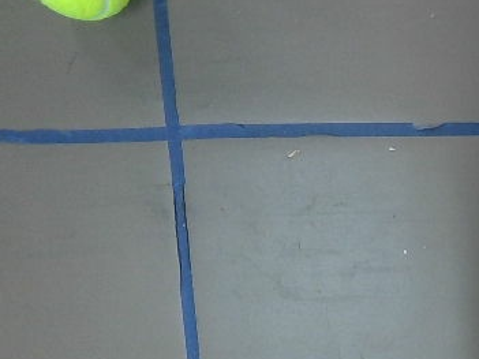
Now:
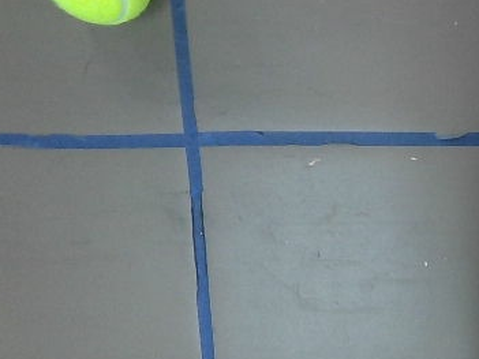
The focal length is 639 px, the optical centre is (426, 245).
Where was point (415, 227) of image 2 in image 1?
[394, 216]
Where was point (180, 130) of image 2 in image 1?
[163, 123]
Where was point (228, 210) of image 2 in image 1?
[211, 202]
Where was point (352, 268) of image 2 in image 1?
[333, 257]
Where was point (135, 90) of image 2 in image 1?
[118, 84]
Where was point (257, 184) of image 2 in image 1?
[238, 176]
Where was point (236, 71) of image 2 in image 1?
[217, 65]
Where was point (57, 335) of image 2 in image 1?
[45, 326]
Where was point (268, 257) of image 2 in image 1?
[250, 247]
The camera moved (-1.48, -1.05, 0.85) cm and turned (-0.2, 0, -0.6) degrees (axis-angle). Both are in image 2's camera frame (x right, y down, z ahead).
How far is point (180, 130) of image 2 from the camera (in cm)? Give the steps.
Same point in image 1: (163, 123)
Lens distortion: small
Without the rotation = (163, 123) rotated by (0.2, 0, 0.6) degrees = (164, 118)
Parallax in x = 164 - 180 = -16 px
Pixels from centre = 164 - 426 = -262 px
Depth = (focal length · move right - pixels from centre · move ahead) / parallax = (639 · (-1.48) - (-262) · 0.85) / (-16) = (-945.72 - (-222.7)) / (-16) = -723.02 / (-16) = 45.2 cm
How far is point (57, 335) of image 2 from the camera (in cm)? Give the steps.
Same point in image 1: (45, 326)
Lens distortion: small
Without the rotation = (45, 326) rotated by (0.2, 0, 0.6) degrees = (44, 320)
Parallax in y = 320 - 335 = -15 px
Pixels from centre = 320 - 245 = 75 px
Depth = (focal length · move down - pixels from centre · move ahead) / parallax = (639 · (-1.05) - 75 · 0.85) / (-15) = (-670.95 - 63.75) / (-15) = -734.7 / (-15) = 49.0 cm
